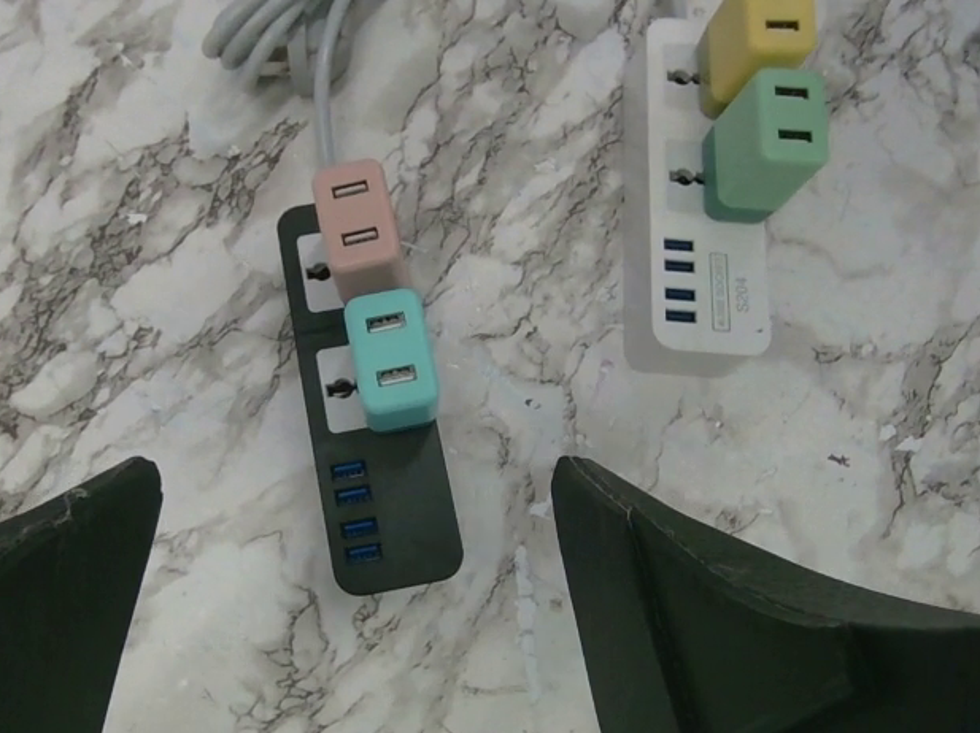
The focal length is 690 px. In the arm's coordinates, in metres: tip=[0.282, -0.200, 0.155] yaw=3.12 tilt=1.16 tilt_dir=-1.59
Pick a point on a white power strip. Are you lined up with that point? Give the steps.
White power strip: pixel (696, 294)
Going straight down, the gripper lands at: (373, 524)
Offset right in the image ≈ 0.131 m
Offset up in the image ≈ 0.091 m
Image right, in the arm's axes = (cos(yaw), sin(yaw)) = (cos(3.12), sin(3.12)) = (-1.000, 0.022)
Image up, in the arm's axes = (-sin(yaw), cos(yaw)) = (-0.022, -1.000)
Move = offset right × image right + offset up × image up = 0.131 × (-1.000, 0.022) + 0.091 × (-0.022, -1.000) = (-0.133, -0.088) m
Target = tip + move = (0.282, -0.200) + (-0.133, -0.088) = (0.149, -0.288) m
Distance to move = √((-0.133)² + (-0.088)²) = 0.159 m
Lined up (within 0.02 m)? 0.159 ≥ 0.02, so no
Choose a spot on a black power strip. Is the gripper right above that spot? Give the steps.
Black power strip: pixel (393, 532)
Going straight down, the gripper lands at: (373, 524)
Offset right in the image ≈ 0.008 m
Offset up in the image ≈ -0.003 m
Image right, in the arm's axes = (cos(yaw), sin(yaw)) = (cos(3.12), sin(3.12)) = (-1.000, 0.022)
Image up, in the arm's axes = (-sin(yaw), cos(yaw)) = (-0.022, -1.000)
Move = offset right × image right + offset up × image up = 0.008 × (-1.000, 0.022) + (-0.003) × (-0.022, -1.000) = (-0.008, 0.003) m
Target = tip + move = (0.282, -0.200) + (-0.008, 0.003) = (0.274, -0.197) m
Distance to move = √((-0.008)² + 0.003²) = 0.009 m
Lined up (within 0.02 m)? 0.009 < 0.02, so yes
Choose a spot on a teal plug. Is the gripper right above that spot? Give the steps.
Teal plug: pixel (383, 316)
Going straight down, the gripper lands at: (373, 524)
Offset right in the image ≈ 0.005 m
Offset up in the image ≈ 0.062 m
Image right, in the arm's axes = (cos(yaw), sin(yaw)) = (cos(3.12), sin(3.12)) = (-1.000, 0.022)
Image up, in the arm's axes = (-sin(yaw), cos(yaw)) = (-0.022, -1.000)
Move = offset right × image right + offset up × image up = 0.005 × (-1.000, 0.022) + 0.062 × (-0.022, -1.000) = (-0.006, -0.062) m
Target = tip + move = (0.282, -0.200) + (-0.006, -0.062) = (0.276, -0.262) m
Distance to move = √((-0.006)² + (-0.062)²) = 0.062 m
Lined up (within 0.02 m)? 0.062 ≥ 0.02, so no
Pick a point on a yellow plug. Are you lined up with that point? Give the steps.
Yellow plug: pixel (758, 38)
Going straight down, the gripper lands at: (373, 524)
Offset right in the image ≈ 0.144 m
Offset up in the image ≈ 0.173 m
Image right, in the arm's axes = (cos(yaw), sin(yaw)) = (cos(3.12), sin(3.12)) = (-1.000, 0.022)
Image up, in the arm's axes = (-sin(yaw), cos(yaw)) = (-0.022, -1.000)
Move = offset right × image right + offset up × image up = 0.144 × (-1.000, 0.022) + 0.173 × (-0.022, -1.000) = (-0.148, -0.170) m
Target = tip + move = (0.282, -0.200) + (-0.148, -0.170) = (0.134, -0.370) m
Distance to move = √((-0.148)² + (-0.170)²) = 0.225 m
Lined up (within 0.02 m)? 0.225 ≥ 0.02, so no
